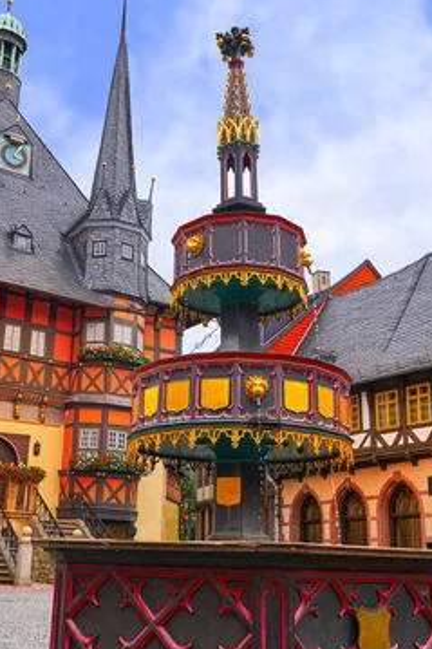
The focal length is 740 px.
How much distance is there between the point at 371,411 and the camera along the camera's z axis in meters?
26.8

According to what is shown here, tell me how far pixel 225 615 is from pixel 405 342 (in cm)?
2329

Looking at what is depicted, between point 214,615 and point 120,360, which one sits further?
point 120,360

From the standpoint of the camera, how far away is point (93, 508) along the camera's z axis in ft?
88.9

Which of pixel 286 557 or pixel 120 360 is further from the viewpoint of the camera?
pixel 120 360

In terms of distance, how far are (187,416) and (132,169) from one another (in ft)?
91.7

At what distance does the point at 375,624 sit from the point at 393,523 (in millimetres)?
22423

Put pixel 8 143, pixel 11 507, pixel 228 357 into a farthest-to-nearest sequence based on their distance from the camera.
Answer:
pixel 8 143, pixel 11 507, pixel 228 357

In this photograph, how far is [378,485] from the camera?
26307 mm

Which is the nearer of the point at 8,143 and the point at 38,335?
the point at 38,335

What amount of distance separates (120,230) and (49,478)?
10.6 m

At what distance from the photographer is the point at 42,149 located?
120 ft

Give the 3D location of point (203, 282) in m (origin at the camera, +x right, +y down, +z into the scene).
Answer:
(-0.14, -0.44, 7.80)

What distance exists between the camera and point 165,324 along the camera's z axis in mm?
32869

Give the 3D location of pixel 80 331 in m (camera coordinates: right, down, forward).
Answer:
(-5.49, 0.29, 29.72)

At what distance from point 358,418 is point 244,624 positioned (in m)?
23.3

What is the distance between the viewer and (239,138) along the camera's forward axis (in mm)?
8733

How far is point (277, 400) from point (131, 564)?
2.58m

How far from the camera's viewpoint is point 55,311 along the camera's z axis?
29.6m

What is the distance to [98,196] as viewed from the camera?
31.8 metres

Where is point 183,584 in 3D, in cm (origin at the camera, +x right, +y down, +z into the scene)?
(-21, 167, 472)

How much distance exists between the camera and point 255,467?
309 inches

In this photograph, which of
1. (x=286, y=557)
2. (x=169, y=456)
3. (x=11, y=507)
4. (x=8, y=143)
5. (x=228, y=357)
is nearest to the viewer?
(x=286, y=557)
